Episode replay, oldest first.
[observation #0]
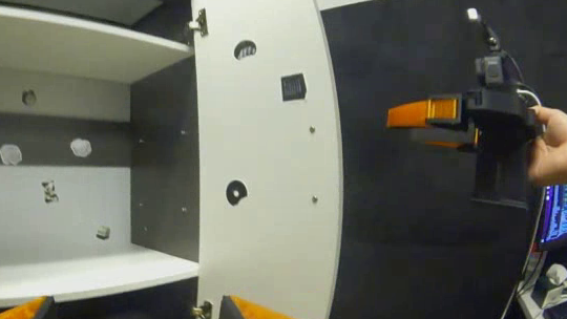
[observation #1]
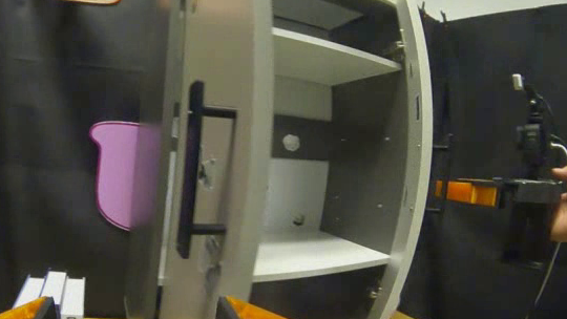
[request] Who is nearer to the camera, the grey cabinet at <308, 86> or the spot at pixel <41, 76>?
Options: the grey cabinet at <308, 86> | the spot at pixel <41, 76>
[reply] the spot at pixel <41, 76>
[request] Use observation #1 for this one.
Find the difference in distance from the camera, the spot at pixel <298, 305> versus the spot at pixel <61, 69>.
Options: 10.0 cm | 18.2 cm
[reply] 18.2 cm
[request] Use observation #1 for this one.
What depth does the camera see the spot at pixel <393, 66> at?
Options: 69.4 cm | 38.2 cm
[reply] 69.4 cm
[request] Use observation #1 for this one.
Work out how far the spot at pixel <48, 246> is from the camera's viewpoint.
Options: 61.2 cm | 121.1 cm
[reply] 61.2 cm
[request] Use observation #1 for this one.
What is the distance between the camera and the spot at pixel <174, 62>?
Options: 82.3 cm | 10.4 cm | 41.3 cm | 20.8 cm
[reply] 41.3 cm
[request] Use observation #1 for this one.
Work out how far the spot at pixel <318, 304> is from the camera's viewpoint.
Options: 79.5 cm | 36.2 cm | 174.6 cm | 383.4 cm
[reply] 79.5 cm
